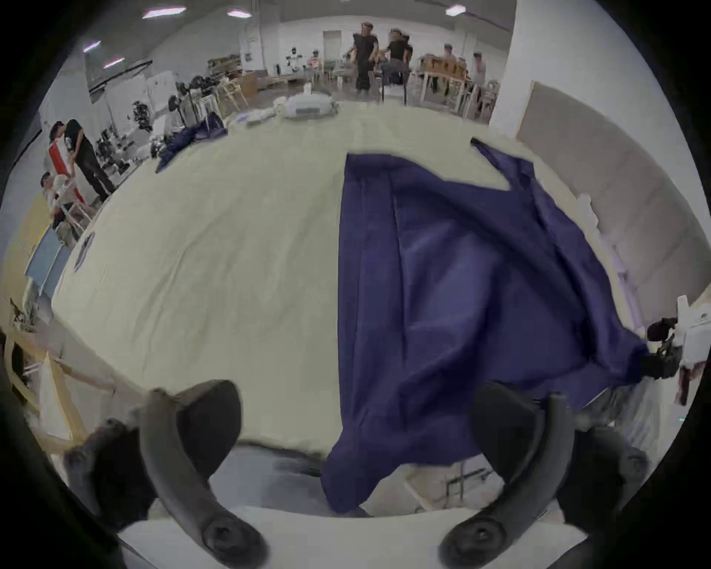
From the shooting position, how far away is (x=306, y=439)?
0.525 ft

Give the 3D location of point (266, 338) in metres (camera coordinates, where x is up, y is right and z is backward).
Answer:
(-0.056, -0.095, -0.207)

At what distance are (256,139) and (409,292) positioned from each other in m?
0.60

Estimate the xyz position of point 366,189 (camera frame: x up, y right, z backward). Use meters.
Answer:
(0.155, 0.017, -0.317)

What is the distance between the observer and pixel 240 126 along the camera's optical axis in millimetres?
579

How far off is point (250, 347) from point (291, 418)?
0.09 meters

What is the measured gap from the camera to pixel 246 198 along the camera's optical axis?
31.8 cm

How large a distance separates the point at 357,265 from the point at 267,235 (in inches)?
5.36

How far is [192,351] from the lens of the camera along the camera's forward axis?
190 mm

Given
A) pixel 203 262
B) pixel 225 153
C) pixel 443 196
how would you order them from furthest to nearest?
1. pixel 225 153
2. pixel 443 196
3. pixel 203 262

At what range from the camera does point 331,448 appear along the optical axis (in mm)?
157

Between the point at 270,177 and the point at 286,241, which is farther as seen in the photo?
the point at 270,177

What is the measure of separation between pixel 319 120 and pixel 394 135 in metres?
0.27

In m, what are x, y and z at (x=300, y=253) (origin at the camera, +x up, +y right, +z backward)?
(0.041, -0.071, -0.260)

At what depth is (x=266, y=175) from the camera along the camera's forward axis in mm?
355

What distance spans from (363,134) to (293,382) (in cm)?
57.6

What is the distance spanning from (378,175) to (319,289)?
0.23m

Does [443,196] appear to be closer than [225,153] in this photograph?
Yes

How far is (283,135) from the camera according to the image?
0.47 metres

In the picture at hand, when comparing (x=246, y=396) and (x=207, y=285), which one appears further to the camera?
(x=207, y=285)

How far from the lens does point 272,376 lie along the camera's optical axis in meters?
0.19

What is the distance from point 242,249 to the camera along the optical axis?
0.26 metres

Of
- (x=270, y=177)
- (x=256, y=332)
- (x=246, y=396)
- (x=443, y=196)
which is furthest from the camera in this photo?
(x=270, y=177)
